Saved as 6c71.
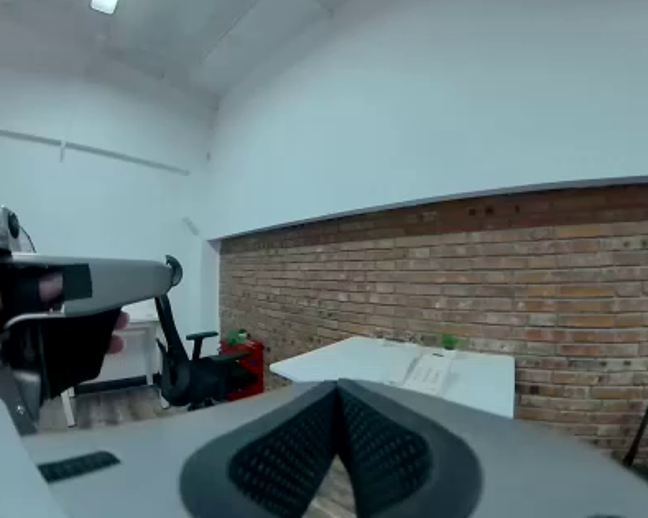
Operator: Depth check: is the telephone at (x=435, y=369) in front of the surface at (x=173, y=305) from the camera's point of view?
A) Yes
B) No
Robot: A) Yes
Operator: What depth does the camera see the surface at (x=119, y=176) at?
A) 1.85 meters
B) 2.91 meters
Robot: A) 1.85 meters
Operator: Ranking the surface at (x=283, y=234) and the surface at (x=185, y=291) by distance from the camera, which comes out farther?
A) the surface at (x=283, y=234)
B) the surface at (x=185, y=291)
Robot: B) the surface at (x=185, y=291)
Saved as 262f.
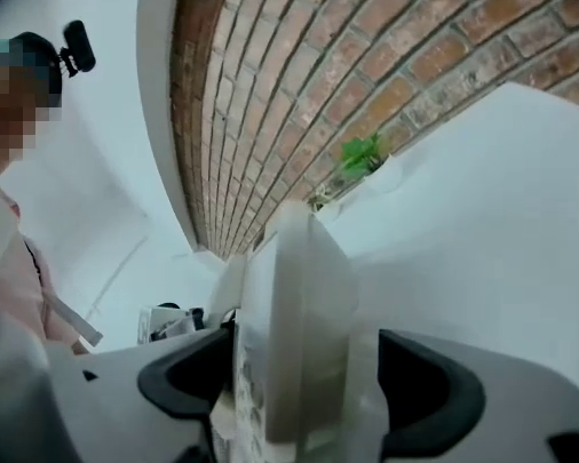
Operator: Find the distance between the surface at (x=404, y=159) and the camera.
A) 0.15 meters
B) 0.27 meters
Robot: B) 0.27 meters
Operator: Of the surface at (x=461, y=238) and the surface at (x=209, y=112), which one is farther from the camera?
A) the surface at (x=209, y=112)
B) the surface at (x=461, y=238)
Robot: A) the surface at (x=209, y=112)
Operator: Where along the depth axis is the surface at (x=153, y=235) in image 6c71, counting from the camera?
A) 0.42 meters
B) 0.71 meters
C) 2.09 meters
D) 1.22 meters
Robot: C) 2.09 meters
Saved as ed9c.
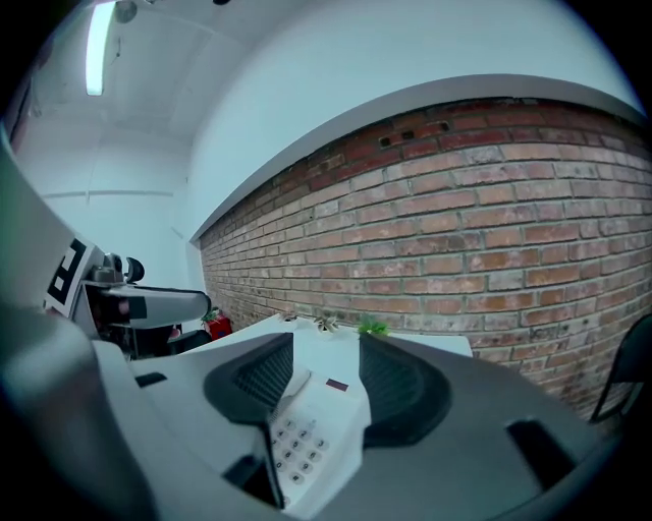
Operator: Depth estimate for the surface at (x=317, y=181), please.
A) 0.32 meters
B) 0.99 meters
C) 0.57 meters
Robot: C) 0.57 meters
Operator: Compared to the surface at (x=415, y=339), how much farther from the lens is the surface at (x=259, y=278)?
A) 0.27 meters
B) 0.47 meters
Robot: B) 0.47 meters
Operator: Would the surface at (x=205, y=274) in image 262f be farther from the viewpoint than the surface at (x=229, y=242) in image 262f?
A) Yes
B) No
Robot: A) Yes
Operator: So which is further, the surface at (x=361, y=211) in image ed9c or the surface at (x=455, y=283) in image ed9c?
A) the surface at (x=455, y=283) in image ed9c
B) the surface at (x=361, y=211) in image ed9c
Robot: B) the surface at (x=361, y=211) in image ed9c
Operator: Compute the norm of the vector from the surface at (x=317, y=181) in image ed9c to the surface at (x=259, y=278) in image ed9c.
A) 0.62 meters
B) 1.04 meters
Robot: A) 0.62 meters
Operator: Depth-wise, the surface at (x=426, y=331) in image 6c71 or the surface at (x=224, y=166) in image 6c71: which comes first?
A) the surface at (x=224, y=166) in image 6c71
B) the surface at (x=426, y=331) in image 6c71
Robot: B) the surface at (x=426, y=331) in image 6c71
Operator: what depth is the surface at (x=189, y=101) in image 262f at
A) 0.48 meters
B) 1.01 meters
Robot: A) 0.48 meters
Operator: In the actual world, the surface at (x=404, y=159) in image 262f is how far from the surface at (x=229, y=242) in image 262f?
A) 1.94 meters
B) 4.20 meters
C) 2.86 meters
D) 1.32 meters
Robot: D) 1.32 meters
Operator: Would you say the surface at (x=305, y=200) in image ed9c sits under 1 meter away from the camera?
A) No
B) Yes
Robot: B) Yes
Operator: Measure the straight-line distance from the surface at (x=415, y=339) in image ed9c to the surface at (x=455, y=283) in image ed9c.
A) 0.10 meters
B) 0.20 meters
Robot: B) 0.20 meters
